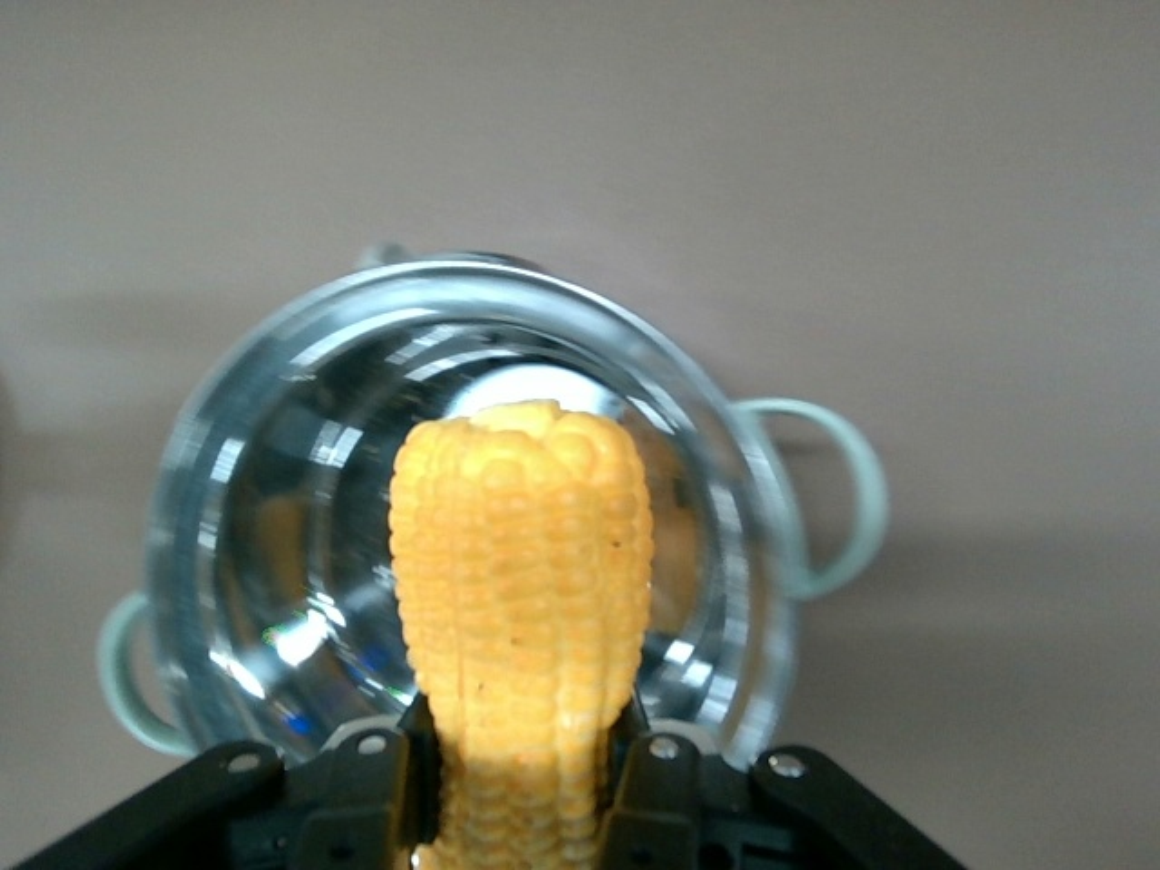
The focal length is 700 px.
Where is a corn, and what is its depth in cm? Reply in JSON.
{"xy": [521, 521], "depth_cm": 11.5}
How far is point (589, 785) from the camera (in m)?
0.120
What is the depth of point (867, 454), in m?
0.354
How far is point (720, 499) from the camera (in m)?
0.240
